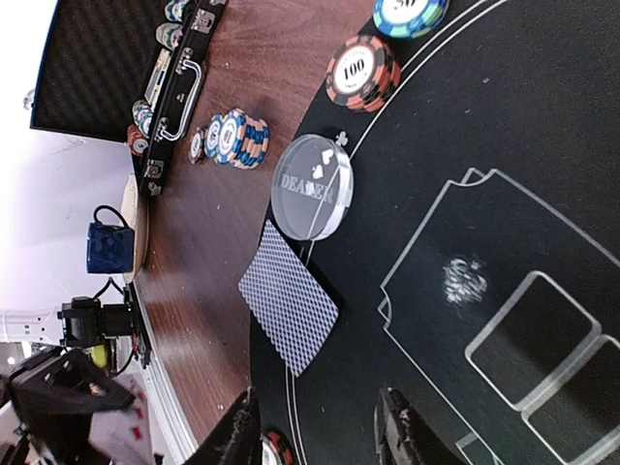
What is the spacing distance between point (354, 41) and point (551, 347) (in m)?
0.165

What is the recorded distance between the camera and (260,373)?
0.735 ft

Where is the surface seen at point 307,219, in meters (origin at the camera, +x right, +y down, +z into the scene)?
(-0.004, -0.006, 0.182)

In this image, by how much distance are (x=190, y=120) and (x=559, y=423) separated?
0.428m

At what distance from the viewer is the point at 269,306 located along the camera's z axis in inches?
8.39

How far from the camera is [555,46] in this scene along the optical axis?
89 mm

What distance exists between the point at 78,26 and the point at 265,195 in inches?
19.86

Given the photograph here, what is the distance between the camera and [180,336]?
36.2cm

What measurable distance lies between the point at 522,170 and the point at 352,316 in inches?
4.16

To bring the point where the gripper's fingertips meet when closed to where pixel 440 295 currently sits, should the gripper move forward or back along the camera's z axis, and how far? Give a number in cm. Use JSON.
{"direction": "forward", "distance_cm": 3.6}

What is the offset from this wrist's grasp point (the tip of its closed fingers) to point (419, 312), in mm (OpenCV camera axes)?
(44, -19, 42)

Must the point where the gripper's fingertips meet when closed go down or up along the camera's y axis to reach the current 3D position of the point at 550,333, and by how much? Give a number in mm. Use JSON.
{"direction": "up", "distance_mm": 18}

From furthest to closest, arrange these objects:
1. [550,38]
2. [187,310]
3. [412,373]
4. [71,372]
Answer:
[187,310]
[71,372]
[412,373]
[550,38]

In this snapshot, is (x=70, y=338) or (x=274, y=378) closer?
(x=274, y=378)

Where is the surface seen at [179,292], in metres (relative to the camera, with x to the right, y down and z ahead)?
(-0.160, 0.073, 0.363)

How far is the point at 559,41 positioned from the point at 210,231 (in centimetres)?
29.5

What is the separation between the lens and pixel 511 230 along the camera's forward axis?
4.20 inches

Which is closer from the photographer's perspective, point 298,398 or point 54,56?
point 298,398

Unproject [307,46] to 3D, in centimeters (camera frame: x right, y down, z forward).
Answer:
(-0.5, -12.8, 20.5)

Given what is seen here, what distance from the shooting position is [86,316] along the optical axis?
45.5 centimetres

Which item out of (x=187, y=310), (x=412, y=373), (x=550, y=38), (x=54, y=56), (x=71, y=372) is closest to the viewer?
(x=550, y=38)

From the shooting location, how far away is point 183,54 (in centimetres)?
34.1

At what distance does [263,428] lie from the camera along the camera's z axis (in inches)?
8.67

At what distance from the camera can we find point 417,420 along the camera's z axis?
0.229 ft

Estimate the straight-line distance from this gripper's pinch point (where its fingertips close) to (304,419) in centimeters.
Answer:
11.5

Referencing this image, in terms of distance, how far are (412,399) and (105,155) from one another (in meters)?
0.673

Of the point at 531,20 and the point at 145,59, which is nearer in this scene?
the point at 531,20
